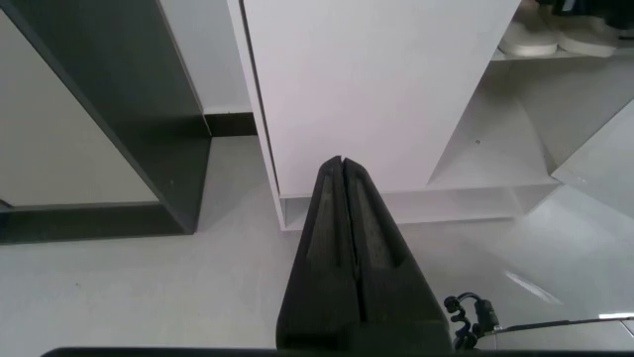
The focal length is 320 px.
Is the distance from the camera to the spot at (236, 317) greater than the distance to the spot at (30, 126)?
Yep
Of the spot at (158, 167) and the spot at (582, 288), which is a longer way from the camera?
The spot at (582, 288)
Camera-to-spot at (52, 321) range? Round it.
53 centimetres
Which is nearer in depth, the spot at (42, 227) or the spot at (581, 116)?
The spot at (581, 116)
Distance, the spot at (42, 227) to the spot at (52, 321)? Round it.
17 centimetres
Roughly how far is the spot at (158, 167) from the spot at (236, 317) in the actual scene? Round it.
27 centimetres
